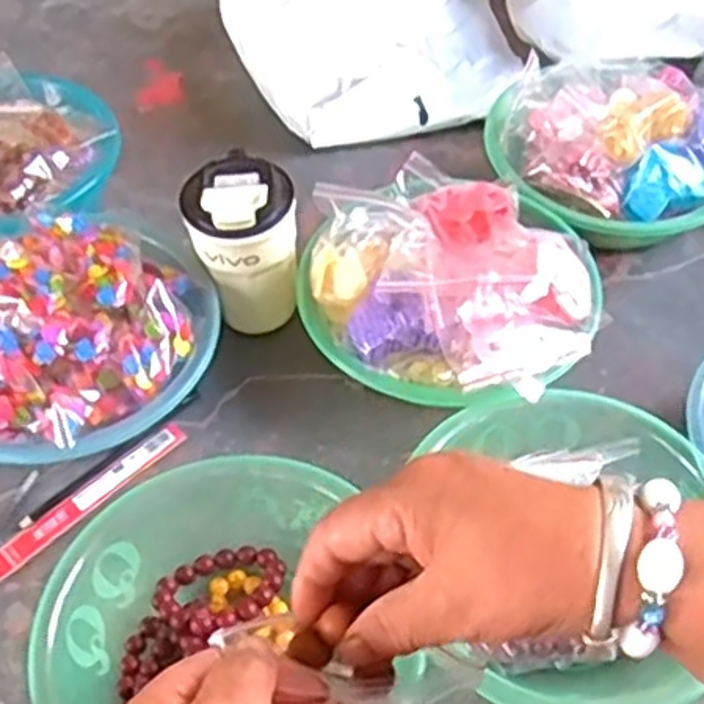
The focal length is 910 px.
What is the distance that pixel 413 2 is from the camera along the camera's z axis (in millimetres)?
1028

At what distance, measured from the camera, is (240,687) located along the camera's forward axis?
28.4cm

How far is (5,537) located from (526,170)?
0.546 m

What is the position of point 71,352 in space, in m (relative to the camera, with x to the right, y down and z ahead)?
(-0.200, 0.001, 0.658)

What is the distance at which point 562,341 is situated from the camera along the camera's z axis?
0.686 metres

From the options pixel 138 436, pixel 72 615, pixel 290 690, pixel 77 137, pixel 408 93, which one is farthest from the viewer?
pixel 408 93

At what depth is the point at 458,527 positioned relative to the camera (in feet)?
0.964

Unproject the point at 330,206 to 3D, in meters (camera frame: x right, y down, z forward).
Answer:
(-0.018, -0.123, 0.776)

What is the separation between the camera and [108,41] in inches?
42.69

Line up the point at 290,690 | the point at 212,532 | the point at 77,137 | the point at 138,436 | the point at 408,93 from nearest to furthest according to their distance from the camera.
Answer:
the point at 290,690
the point at 212,532
the point at 138,436
the point at 77,137
the point at 408,93

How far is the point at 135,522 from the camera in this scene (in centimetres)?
62.3

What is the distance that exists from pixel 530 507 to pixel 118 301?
462 millimetres

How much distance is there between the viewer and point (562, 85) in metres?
0.889

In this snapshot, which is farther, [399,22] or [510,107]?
[399,22]

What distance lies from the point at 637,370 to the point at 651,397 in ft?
0.086

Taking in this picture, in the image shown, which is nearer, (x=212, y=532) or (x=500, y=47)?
(x=212, y=532)

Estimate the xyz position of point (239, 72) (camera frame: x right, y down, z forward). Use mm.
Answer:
(-124, -308, 1027)

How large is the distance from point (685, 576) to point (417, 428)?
450 mm

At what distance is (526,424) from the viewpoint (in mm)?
671

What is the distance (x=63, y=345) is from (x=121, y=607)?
187 mm

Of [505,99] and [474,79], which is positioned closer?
[505,99]

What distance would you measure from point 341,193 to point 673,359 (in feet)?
1.045

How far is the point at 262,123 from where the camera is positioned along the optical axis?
97.4cm
